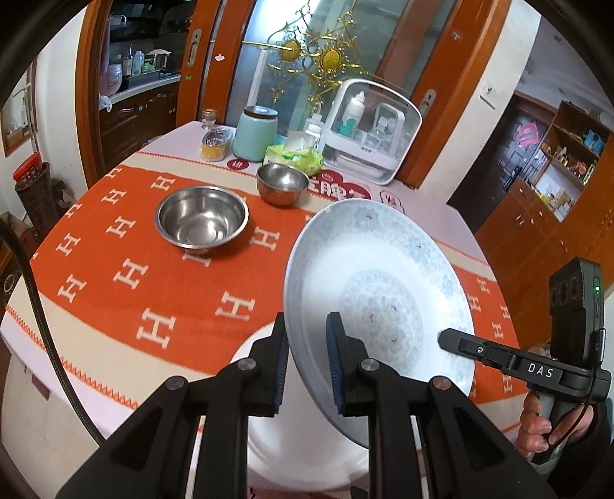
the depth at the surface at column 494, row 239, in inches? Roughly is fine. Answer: 68
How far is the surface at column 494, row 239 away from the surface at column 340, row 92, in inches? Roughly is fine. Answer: 83
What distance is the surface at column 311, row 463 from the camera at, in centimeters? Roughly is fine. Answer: 20
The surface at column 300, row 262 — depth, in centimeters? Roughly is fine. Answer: 13
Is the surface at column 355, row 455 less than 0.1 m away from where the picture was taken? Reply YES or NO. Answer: NO.
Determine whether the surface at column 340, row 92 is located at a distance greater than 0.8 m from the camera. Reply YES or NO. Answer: NO.
